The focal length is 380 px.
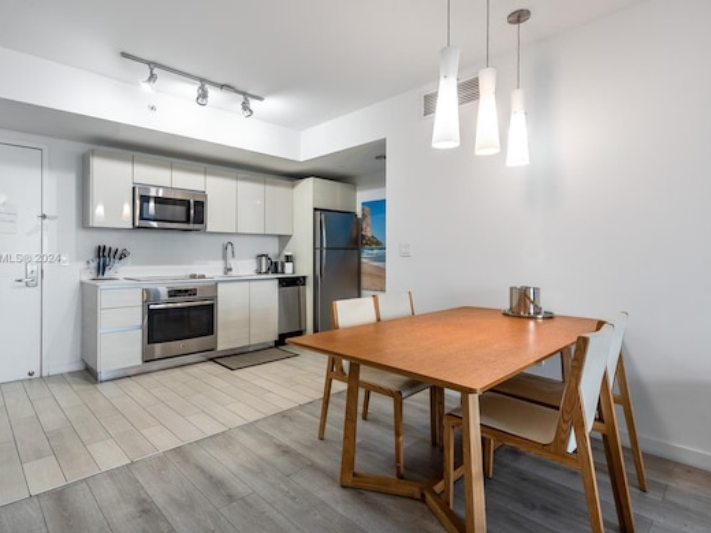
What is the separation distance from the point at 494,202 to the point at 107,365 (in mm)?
3455

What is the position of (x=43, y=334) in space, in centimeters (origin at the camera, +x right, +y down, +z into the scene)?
(-288, 62, 332)

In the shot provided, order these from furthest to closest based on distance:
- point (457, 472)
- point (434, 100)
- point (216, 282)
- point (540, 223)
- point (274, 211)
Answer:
1. point (274, 211)
2. point (216, 282)
3. point (434, 100)
4. point (540, 223)
5. point (457, 472)

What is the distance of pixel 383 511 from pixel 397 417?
0.41m

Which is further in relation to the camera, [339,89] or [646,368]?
[339,89]

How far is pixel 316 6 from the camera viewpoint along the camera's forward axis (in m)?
2.22

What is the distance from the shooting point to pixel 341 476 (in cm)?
189

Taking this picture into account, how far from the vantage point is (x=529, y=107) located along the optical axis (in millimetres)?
2753

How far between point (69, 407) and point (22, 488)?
105 centimetres

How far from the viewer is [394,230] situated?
3.58m

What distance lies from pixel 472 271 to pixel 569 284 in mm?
655

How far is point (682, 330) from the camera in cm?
228

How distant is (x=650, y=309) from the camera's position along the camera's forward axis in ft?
7.78

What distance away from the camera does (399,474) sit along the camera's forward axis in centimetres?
199

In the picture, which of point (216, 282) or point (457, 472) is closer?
point (457, 472)

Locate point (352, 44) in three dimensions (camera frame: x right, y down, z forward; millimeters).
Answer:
(-32, -1541, 2645)

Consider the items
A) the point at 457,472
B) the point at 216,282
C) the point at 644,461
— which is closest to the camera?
the point at 457,472

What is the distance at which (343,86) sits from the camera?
10.8 ft

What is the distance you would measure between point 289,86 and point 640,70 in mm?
2423

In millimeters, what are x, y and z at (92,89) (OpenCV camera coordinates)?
(-2072, -1392, 2828)

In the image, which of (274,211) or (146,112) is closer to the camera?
(146,112)

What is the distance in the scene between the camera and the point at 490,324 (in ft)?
7.28

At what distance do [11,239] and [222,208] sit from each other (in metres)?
1.92
